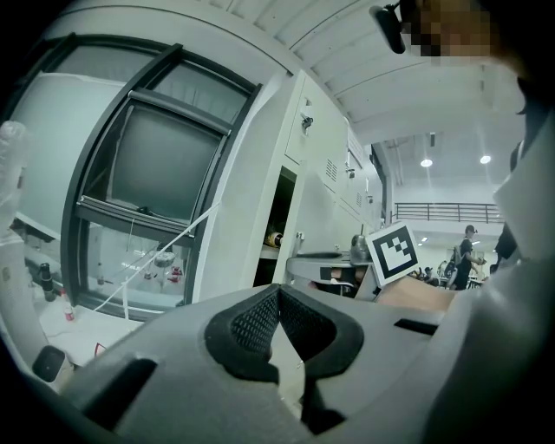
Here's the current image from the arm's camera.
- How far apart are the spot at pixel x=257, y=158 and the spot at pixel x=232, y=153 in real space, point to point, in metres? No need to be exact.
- Approximately 0.64 m
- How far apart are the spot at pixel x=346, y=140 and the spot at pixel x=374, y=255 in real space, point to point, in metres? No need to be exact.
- Approximately 0.61 m
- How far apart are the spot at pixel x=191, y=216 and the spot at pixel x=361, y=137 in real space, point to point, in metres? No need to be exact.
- Approximately 2.13 m
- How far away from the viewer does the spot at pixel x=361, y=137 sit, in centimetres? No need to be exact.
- Approximately 141 cm
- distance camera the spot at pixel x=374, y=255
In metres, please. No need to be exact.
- Approximately 0.13 m
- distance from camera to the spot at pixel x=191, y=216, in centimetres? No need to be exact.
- Approximately 87 cm
